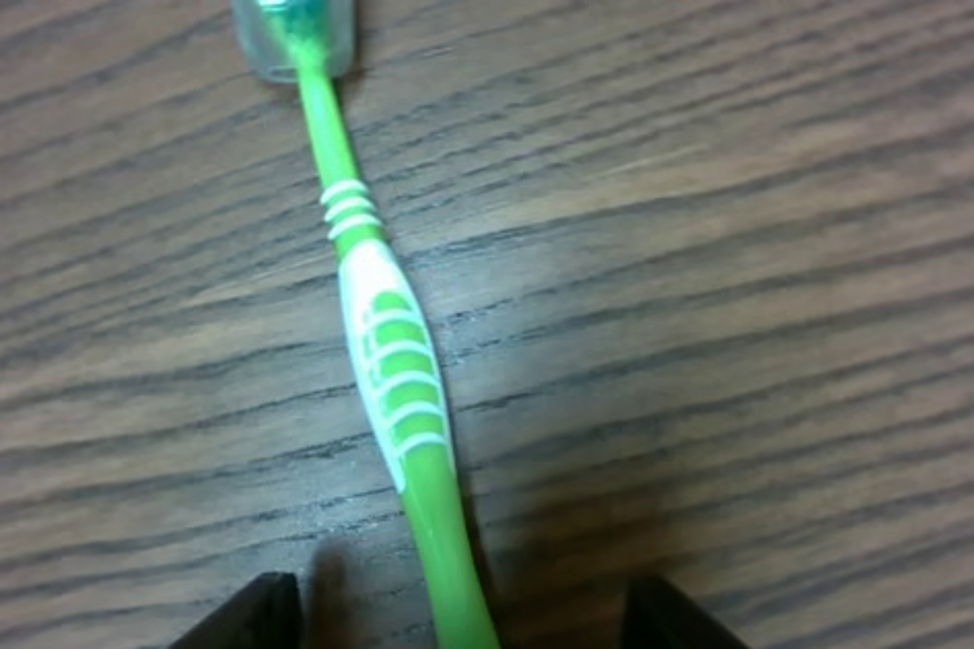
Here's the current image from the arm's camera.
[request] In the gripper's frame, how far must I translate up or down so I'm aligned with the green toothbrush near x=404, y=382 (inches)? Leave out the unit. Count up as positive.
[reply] 1.1
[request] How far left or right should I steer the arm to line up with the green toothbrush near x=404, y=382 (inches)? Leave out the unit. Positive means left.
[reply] 0.3
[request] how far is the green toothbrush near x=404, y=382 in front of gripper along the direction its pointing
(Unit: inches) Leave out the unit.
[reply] 0.7
